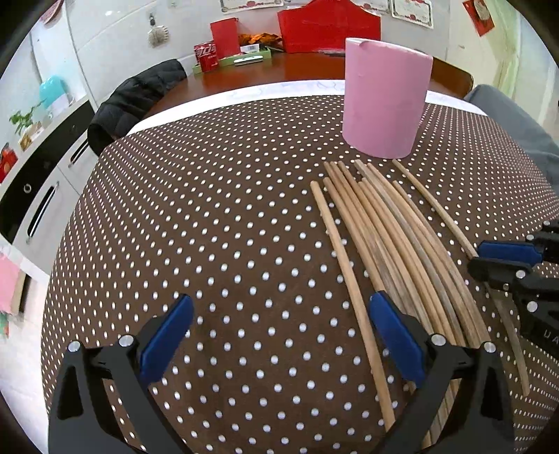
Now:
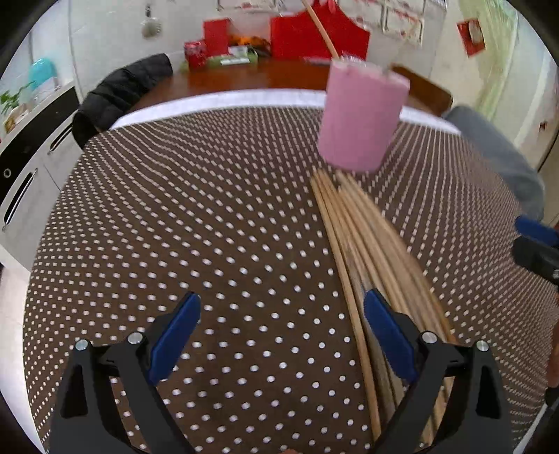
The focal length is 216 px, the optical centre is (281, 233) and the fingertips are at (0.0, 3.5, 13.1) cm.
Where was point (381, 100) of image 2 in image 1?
[406, 73]
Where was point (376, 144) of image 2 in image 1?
[405, 126]
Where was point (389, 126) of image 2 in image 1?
[416, 105]
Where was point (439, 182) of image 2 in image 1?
[474, 167]
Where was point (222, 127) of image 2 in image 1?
[239, 123]
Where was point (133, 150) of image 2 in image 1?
[148, 154]
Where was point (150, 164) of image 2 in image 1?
[165, 166]
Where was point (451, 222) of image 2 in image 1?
[491, 211]
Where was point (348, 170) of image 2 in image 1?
[377, 159]
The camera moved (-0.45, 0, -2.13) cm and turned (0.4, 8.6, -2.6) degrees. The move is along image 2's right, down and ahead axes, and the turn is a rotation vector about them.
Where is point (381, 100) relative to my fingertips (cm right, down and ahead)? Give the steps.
In image 1: (406, 73)
Lens distortion: too large to triangulate
Depth ≈ 14.2 cm
Right of the camera ≈ 8.5 cm
Down from the camera ≈ -11.3 cm
Offset = (right, down, depth) - fingertips = (8.5, -11.3, 14.2) - (0.0, 3.5, 13.1) = (8.5, -14.8, 1.1) cm
Is that point where the fingertips would close? no
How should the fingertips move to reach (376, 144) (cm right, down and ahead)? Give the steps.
In image 1: (405, 126)
Lens distortion: too large to triangulate
Depth ≈ 18.1 cm
Right of the camera ≈ 9.3 cm
Down from the camera ≈ -8.7 cm
Offset = (right, down, depth) - fingertips = (9.3, -8.7, 18.1) - (0.0, 3.5, 13.1) = (9.3, -12.2, 5.0) cm
Is that point where the fingertips would close? no
